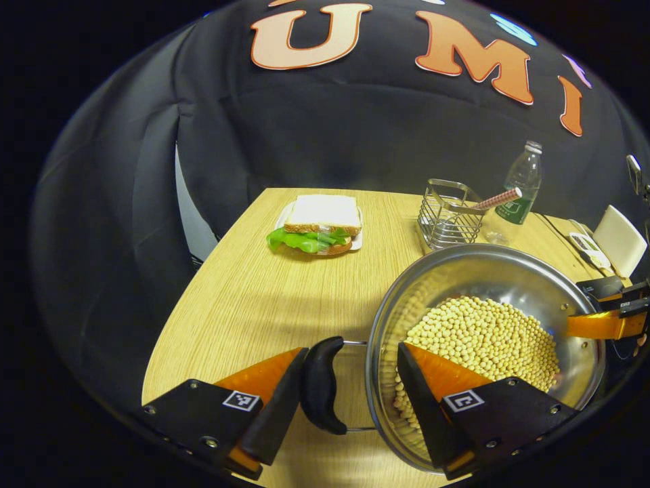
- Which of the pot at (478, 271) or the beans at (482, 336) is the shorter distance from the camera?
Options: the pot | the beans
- the beans
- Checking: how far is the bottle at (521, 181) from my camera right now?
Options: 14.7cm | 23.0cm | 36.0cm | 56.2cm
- 23.0cm
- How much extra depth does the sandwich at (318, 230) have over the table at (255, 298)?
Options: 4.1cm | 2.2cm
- 4.1cm
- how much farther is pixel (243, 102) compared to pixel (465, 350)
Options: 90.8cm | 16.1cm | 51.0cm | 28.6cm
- 28.6cm
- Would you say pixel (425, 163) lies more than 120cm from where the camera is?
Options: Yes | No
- No
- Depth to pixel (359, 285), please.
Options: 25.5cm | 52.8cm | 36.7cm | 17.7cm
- 25.5cm
